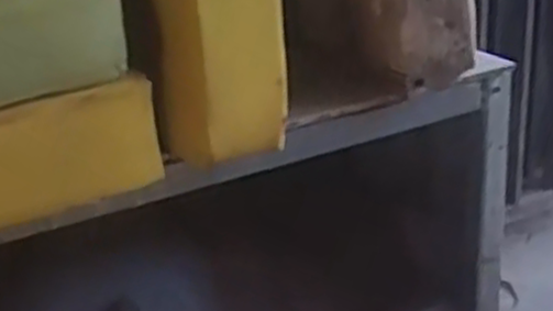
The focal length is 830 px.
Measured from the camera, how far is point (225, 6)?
70.0 centimetres

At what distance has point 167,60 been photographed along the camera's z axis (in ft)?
2.42

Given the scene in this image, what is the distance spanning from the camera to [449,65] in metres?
0.86

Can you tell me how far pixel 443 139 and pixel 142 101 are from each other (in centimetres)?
51.5

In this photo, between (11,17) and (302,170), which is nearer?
(11,17)

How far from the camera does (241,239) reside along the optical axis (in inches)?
38.66

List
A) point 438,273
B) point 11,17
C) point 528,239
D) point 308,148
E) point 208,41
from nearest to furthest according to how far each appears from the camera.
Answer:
point 11,17, point 208,41, point 308,148, point 438,273, point 528,239

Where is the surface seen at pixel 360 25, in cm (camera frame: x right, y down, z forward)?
(8.4, -13.3, 89.0)

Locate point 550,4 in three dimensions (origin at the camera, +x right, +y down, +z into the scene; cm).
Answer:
(45.7, -25.3, 151.4)

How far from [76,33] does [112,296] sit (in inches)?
13.45

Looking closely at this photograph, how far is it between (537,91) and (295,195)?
0.73 meters

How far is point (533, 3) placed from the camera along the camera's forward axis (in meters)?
1.50

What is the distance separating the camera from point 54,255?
0.84 metres

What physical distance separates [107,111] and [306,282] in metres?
0.44

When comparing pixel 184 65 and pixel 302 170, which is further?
pixel 302 170

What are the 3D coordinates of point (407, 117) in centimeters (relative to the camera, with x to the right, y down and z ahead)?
(13.3, -3.9, 89.8)

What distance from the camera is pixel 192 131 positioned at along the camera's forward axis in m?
0.74

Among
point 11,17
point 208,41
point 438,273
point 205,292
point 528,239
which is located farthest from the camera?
point 528,239

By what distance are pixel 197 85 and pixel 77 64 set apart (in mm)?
112

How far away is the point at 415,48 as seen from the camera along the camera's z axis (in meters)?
0.83

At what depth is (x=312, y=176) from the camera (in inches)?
40.65

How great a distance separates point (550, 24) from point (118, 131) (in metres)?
1.05
